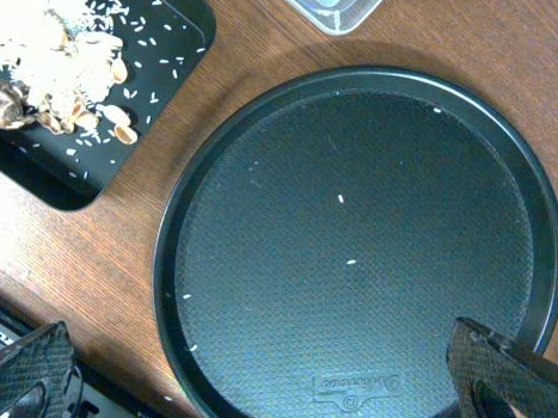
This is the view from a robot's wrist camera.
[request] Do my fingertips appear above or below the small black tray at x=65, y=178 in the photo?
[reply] below
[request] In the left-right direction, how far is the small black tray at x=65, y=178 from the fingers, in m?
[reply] left 0.16 metres
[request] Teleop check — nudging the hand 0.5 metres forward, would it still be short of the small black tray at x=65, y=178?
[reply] no
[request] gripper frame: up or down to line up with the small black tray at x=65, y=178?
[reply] down
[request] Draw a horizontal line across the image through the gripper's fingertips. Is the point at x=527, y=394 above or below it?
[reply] below
